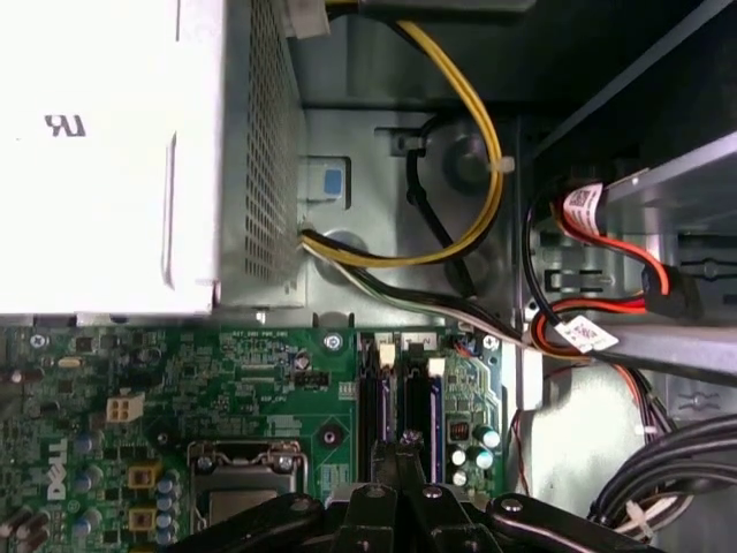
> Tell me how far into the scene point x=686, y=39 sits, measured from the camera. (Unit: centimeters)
12.2 centimeters
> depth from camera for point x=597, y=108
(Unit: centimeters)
16.5 centimeters
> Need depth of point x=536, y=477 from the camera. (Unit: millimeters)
225 millimeters
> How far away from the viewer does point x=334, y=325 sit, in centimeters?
21.9 centimeters
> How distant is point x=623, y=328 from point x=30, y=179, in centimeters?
15.2 centimeters
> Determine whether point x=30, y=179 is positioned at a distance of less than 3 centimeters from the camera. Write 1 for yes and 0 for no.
0
